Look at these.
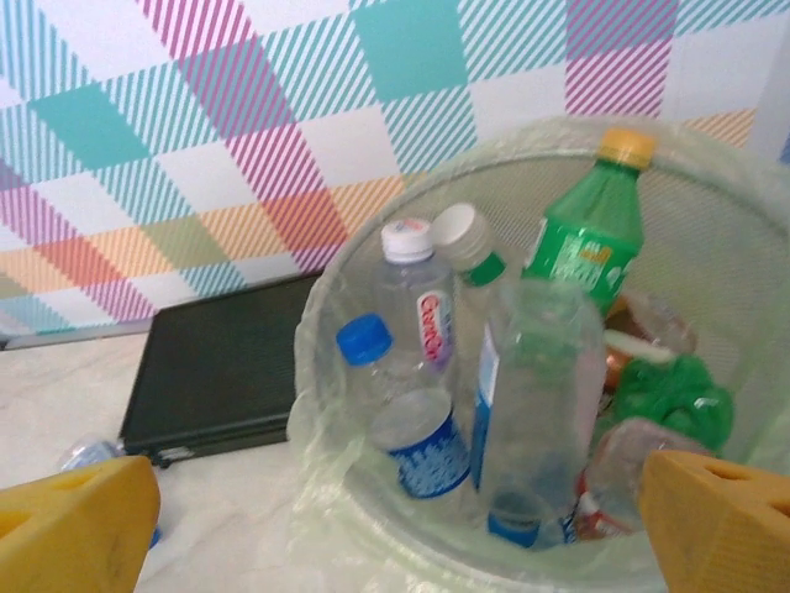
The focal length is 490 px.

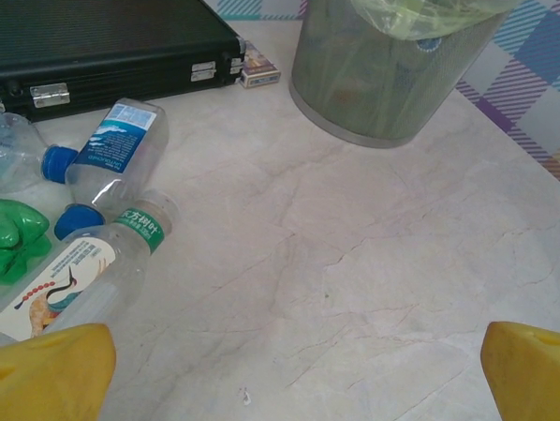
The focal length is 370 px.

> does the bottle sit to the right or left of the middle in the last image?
left
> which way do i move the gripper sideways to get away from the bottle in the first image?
left
